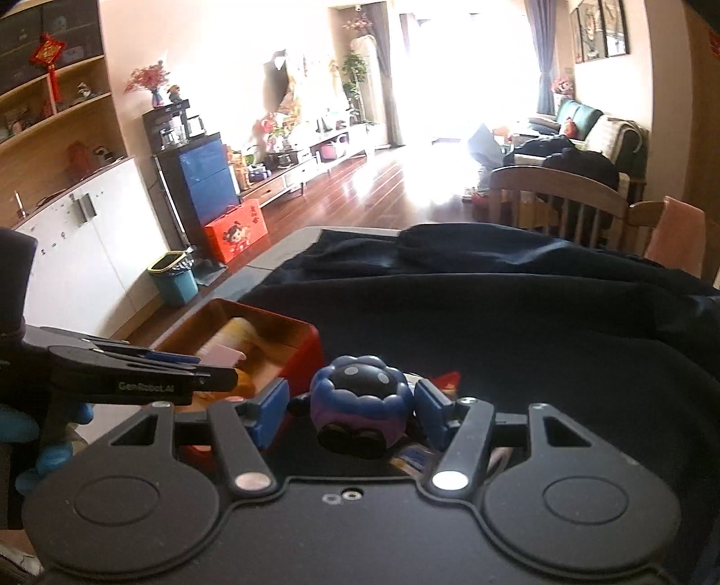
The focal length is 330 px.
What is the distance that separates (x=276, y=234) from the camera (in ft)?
8.534

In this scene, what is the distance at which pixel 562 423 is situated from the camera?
74 mm

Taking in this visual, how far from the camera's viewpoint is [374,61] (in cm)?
364.4

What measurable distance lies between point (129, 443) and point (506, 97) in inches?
195.99

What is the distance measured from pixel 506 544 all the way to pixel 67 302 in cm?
208.9

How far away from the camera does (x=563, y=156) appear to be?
1.376 meters

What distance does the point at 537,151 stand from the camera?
1.753 m

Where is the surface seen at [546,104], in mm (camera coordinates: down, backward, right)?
(-2724, -3309, 2591)

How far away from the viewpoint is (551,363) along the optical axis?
1.091ft

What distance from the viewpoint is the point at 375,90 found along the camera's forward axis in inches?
152.93

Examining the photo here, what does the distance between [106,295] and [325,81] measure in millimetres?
3390

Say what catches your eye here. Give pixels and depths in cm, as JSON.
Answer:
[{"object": "dark cloth", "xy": [518, 324], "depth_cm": 37.7}]

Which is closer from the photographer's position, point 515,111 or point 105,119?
point 105,119

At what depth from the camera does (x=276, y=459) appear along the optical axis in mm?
303

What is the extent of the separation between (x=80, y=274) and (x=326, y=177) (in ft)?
9.540

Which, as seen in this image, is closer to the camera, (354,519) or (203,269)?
(354,519)

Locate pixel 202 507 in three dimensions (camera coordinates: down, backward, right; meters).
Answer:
(0.034, -0.046, -0.026)

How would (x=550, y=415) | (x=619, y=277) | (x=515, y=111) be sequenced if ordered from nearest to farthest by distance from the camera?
(x=550, y=415) → (x=619, y=277) → (x=515, y=111)
